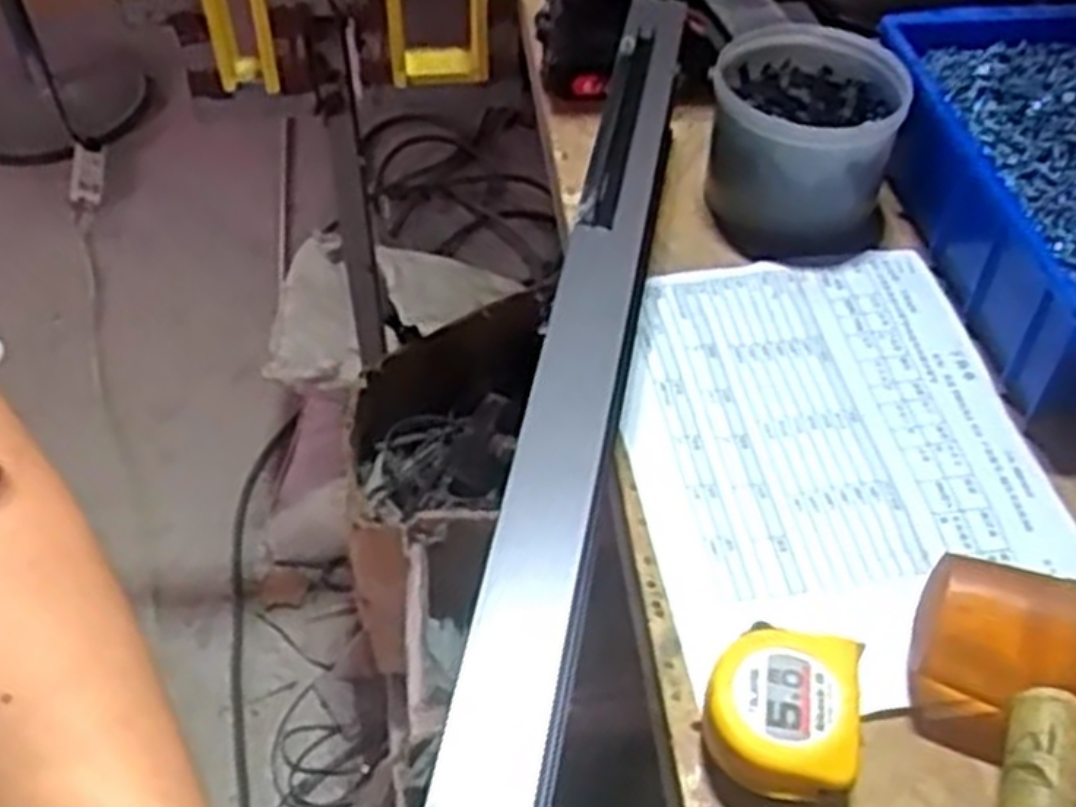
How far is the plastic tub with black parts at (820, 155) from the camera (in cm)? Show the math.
Endpoints: (808, 23), (808, 258)
Actual size ≈ 14.5 cm
Size in the image = 258 - 23 = 235 px
Focal length ≈ 1130 px
Depth = focal length × actual size / size in the image = 1130 × 14.5 / 235 = 69.7 cm
